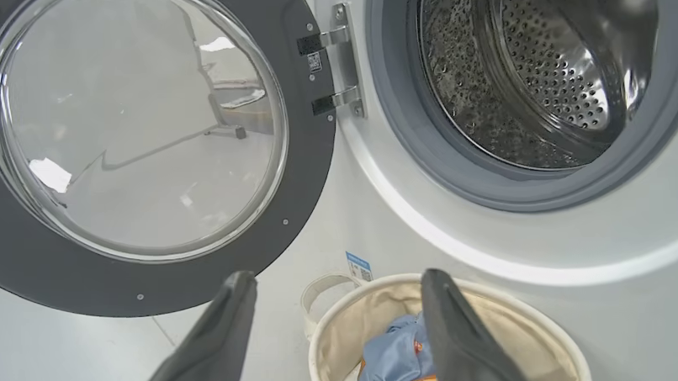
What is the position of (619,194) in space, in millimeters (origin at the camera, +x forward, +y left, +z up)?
(374, -255, -4)

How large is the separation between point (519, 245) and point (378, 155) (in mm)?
233

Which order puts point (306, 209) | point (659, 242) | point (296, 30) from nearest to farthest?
1. point (659, 242)
2. point (296, 30)
3. point (306, 209)

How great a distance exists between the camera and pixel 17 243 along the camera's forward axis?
42.0 centimetres

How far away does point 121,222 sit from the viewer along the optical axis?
0.470 m

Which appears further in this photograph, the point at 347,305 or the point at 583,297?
the point at 347,305

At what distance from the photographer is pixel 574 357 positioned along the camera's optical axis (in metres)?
0.403

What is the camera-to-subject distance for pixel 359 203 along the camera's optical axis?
67.7 centimetres

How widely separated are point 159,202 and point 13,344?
2.901 ft

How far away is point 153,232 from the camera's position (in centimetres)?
49.5

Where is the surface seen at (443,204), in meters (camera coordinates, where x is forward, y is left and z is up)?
(0.558, -0.140, -0.020)

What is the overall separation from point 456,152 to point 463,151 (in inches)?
0.62

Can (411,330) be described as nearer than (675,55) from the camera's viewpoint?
No

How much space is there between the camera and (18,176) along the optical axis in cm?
40.4

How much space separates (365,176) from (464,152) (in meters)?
0.151

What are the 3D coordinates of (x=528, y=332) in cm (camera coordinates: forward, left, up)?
(47.5, -22.3, -16.7)

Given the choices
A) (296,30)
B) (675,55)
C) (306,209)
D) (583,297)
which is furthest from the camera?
(306,209)

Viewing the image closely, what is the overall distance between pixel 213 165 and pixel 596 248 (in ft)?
1.423

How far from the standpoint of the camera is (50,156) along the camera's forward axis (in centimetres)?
41.4

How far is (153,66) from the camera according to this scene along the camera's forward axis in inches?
17.14

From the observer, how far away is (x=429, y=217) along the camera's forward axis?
23.14 inches

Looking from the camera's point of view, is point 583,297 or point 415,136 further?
point 415,136

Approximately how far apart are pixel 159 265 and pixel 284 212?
0.567 feet
